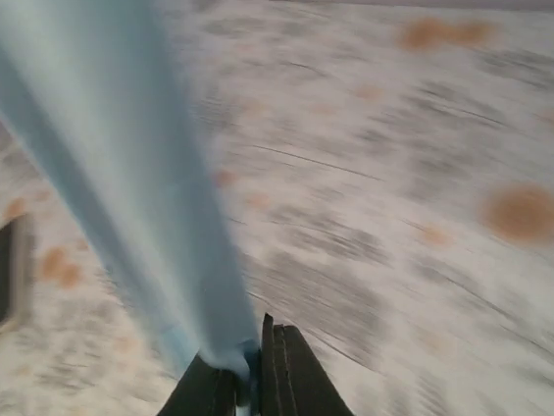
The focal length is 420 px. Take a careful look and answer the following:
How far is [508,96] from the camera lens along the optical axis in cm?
30.5

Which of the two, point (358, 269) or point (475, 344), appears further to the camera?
point (358, 269)

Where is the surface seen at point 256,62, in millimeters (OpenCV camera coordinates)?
(-23, -155, 446)

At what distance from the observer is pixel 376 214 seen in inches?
12.18

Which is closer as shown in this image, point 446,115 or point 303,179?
point 446,115

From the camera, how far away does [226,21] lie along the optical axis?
50.8 cm

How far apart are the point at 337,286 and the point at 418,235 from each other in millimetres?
64

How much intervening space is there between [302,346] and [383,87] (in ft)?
1.034

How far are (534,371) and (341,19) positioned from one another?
33.8 cm

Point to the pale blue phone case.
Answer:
(123,158)

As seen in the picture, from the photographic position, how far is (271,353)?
3.18 inches

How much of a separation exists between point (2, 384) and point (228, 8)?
493mm

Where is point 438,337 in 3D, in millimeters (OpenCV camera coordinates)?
(95, 76, 257)

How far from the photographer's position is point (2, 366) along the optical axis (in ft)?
1.360

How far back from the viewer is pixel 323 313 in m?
0.294

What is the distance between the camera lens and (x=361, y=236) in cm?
30.6

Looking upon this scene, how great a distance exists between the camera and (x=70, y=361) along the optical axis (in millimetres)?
377

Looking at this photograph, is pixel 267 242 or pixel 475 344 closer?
pixel 475 344
